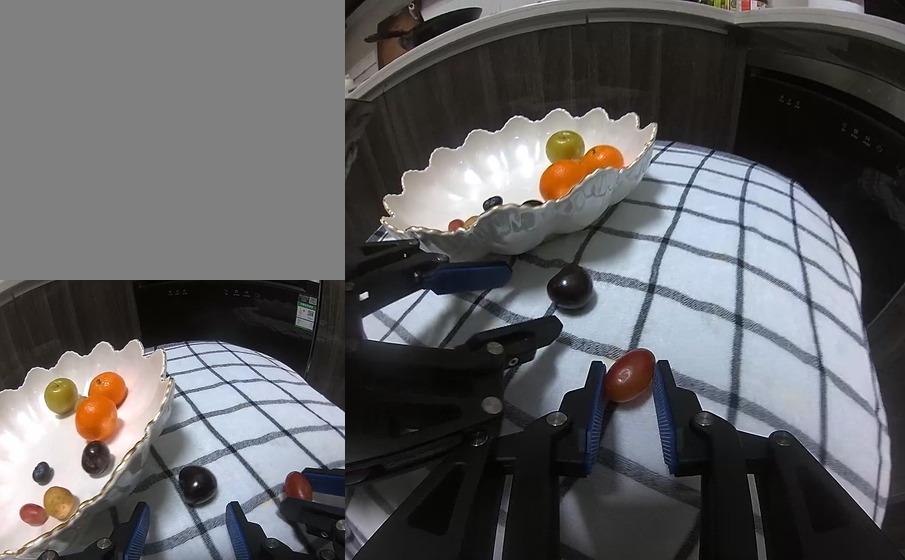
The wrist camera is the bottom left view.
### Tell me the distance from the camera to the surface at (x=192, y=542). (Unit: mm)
110 mm.

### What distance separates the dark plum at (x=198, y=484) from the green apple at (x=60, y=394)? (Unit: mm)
200 mm.

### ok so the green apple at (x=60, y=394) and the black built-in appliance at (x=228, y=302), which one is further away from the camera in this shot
The black built-in appliance.

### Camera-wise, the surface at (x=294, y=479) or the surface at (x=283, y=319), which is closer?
The surface at (x=294, y=479).

